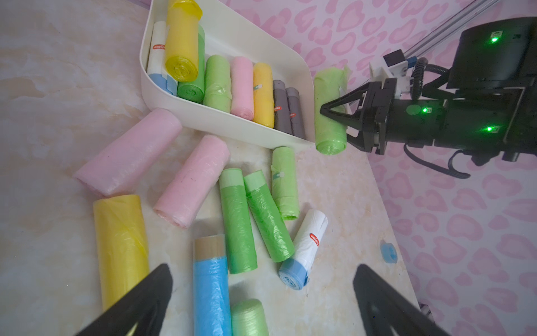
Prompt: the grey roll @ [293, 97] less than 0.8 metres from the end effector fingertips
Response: Yep

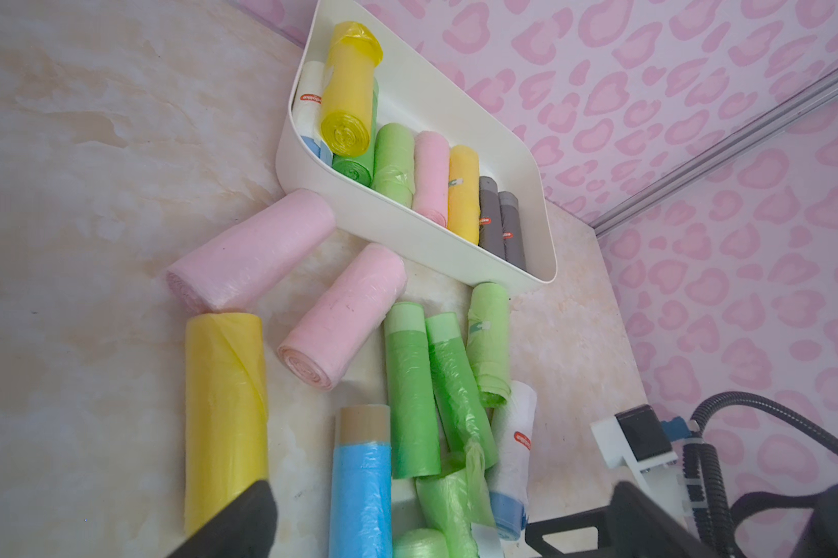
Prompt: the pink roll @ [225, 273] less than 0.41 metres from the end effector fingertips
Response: Yep

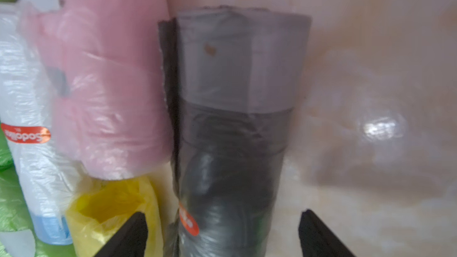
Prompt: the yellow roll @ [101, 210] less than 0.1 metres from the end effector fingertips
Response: Yep

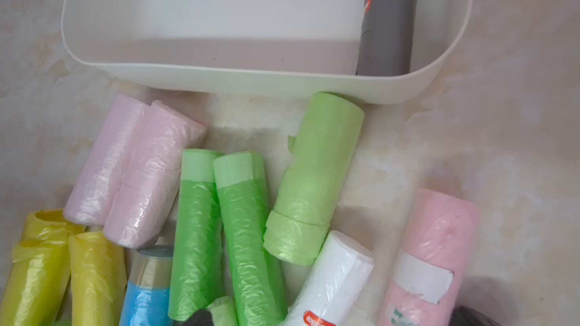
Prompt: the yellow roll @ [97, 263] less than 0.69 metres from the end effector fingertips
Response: Yep

